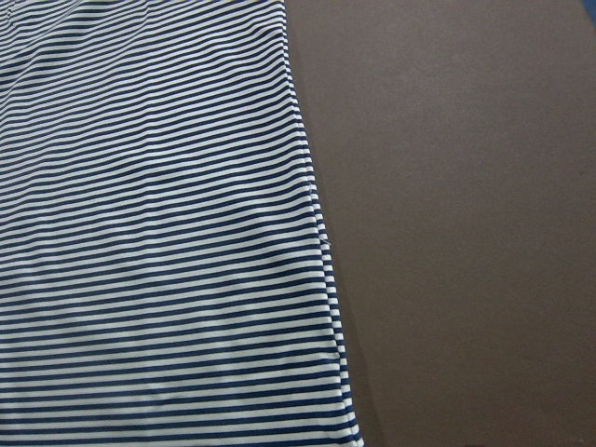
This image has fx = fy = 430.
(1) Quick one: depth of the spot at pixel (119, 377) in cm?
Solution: I'd estimate 25.6 centimeters.
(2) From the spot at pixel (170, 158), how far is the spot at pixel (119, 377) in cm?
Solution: I get 14.2 centimeters.
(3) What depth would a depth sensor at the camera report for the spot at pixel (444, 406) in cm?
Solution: Maybe 20.9 centimeters.
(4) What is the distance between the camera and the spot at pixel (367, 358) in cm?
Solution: Around 22.5 centimeters.
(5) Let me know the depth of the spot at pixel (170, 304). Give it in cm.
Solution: Depth: 26.2 centimeters.
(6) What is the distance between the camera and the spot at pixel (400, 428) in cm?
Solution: 21.1 centimeters from the camera.
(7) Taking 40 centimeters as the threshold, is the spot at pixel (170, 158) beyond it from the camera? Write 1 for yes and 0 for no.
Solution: 0
